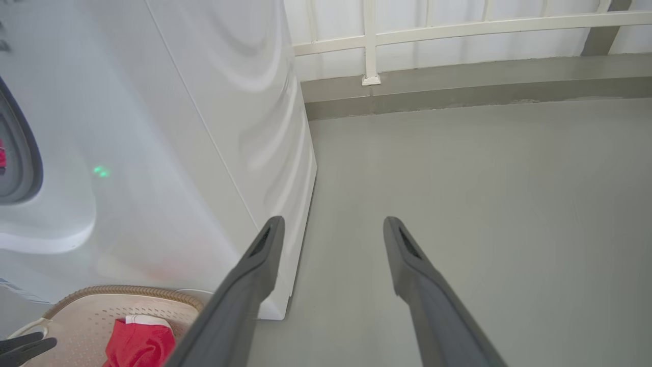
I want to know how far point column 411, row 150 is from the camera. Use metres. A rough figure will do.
~0.79 metres
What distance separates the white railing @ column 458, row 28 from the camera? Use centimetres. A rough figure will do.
~91 centimetres
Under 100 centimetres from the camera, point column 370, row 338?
yes
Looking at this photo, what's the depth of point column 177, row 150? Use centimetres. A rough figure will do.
~20 centimetres
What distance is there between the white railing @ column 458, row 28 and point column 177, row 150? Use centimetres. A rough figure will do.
~112 centimetres
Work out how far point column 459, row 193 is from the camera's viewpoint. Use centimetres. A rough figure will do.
~62 centimetres
